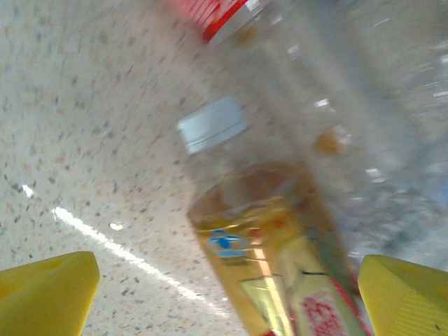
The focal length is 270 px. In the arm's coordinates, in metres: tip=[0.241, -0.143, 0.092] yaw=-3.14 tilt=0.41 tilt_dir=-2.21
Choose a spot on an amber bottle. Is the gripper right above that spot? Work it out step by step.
Amber bottle: pixel (270, 255)
Going straight down, the gripper lands at: (213, 238)
Gap right in the picture: about 0.021 m
Gap up in the picture: about -0.005 m
Picture right, in the arm's axes = (cos(yaw), sin(yaw)) = (cos(-3.14), sin(-3.14)) = (-1.000, -0.002)
Picture up, in the arm's axes = (-sin(yaw), cos(yaw)) = (0.002, -1.000)
Move = gap right * picture right + gap up * picture up = 0.021 * (-1.000, -0.002) + (-0.005) * (0.002, -1.000) = (-0.021, 0.005) m
Target = tip + move = (0.241, -0.143) + (-0.021, 0.005) = (0.220, -0.138) m
Length of the move = sqrt((-0.021)^2 + 0.005^2) = 0.022 m
Lined up (within 0.02 m)? 0.022 >= 0.02, so no
